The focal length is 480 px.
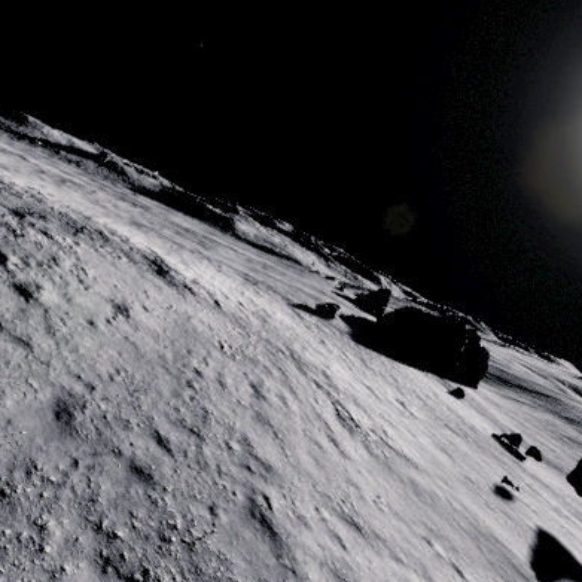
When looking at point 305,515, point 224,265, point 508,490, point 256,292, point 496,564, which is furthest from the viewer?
point 224,265

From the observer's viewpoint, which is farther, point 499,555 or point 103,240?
point 103,240

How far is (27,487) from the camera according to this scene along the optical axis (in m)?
7.47

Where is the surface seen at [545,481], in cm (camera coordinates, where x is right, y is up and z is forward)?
(1893, -1393, 3570)

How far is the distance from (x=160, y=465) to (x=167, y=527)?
4.68ft

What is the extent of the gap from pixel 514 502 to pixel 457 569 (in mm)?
12358

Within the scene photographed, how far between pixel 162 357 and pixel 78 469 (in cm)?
557

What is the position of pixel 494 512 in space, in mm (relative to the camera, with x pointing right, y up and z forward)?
(8347, -8900, 19872)

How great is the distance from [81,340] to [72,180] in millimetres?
66133

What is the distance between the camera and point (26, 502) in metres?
7.25

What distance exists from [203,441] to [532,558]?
1382cm

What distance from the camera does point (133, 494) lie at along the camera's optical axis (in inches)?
332

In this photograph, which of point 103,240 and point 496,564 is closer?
point 496,564

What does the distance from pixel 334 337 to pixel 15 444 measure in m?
28.0

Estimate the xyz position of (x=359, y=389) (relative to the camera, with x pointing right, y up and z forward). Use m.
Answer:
(3.51, -4.81, 24.35)

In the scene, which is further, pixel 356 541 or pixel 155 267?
pixel 155 267

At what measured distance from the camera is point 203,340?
670 inches

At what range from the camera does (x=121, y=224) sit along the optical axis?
36.7m

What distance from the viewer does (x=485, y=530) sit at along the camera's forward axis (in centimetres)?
1717

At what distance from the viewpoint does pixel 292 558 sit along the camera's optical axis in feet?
29.9

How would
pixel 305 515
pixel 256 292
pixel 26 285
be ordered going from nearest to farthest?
pixel 305 515, pixel 26 285, pixel 256 292

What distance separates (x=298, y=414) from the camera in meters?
15.8

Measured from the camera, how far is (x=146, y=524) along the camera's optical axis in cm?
803
